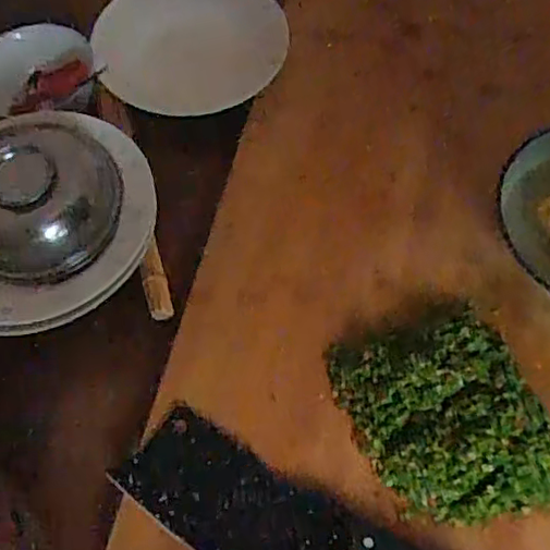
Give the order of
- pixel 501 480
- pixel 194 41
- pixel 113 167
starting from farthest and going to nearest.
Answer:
1. pixel 194 41
2. pixel 113 167
3. pixel 501 480

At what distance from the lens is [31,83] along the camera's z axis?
2.145 feet

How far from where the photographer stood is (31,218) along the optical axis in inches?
19.63

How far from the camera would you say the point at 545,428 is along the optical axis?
19.62 inches

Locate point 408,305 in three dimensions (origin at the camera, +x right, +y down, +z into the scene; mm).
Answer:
(114, 25, 574)

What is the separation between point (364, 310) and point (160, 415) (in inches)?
7.46

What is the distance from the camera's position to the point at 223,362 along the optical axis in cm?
53.1

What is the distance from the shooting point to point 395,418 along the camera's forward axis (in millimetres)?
497

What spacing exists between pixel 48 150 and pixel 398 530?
15.11 inches

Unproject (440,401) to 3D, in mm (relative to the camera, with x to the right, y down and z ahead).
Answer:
(120, 92, 495)

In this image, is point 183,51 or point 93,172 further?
point 183,51

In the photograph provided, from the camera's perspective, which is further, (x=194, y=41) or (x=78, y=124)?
(x=194, y=41)

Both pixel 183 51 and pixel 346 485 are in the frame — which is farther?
pixel 183 51

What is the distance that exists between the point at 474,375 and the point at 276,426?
6.02 inches

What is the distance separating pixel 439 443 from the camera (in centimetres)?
48.6

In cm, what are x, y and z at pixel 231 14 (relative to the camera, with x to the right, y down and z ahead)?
(-5.1, -30.7, 76.4)

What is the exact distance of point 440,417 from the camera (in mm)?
493

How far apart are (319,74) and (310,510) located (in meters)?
0.397

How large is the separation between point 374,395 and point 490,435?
0.084m

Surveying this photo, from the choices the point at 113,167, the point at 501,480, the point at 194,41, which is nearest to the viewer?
the point at 501,480

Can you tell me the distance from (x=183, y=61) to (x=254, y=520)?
56.2 cm

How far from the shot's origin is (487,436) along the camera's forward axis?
0.483 metres

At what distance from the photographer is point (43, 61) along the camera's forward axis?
2.095ft
